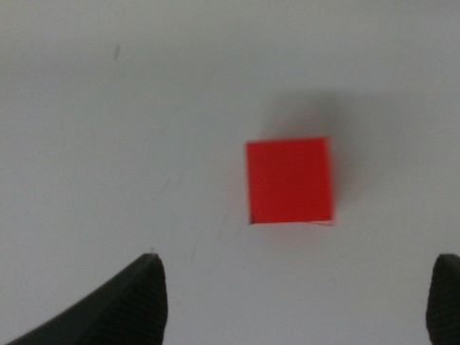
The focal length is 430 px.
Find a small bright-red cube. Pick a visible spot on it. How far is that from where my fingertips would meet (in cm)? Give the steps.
Where the fingertips would meet: pixel (297, 287), depth: about 11.9 cm
Small bright-red cube: pixel (288, 167), depth: about 25.1 cm
Ahead = object depth - fingertip depth = 25.1 - 11.9 = 13.2 cm
Right of the fingertips: about 0.2 cm
Down from the fingertips: about -3.4 cm
Distance = sqrt(ahead^2 + right^2 + down^2) = sqrt(13.2^2 + 0.2^2 + (-3.4)^2) = 13.6 cm
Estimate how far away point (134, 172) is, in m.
0.31
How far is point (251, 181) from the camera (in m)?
0.25
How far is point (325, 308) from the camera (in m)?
0.30
